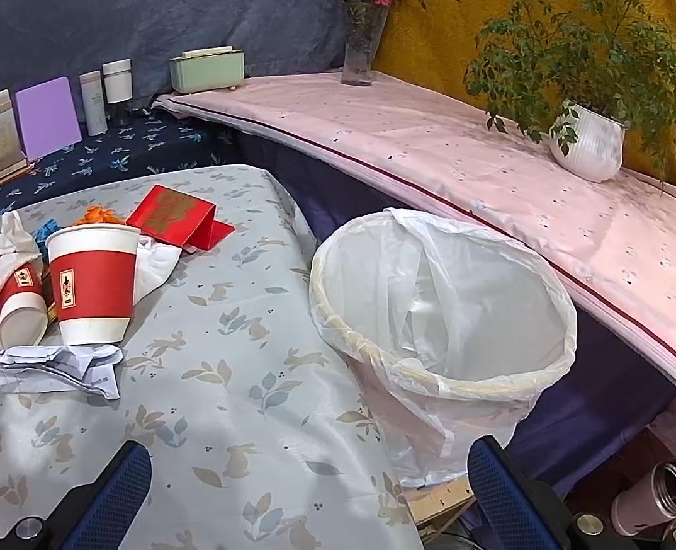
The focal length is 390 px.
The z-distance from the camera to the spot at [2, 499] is 0.137 m.
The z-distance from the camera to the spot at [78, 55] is 0.738 m.
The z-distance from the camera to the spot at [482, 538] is 0.706 m.
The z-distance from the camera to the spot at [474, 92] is 0.699 m.
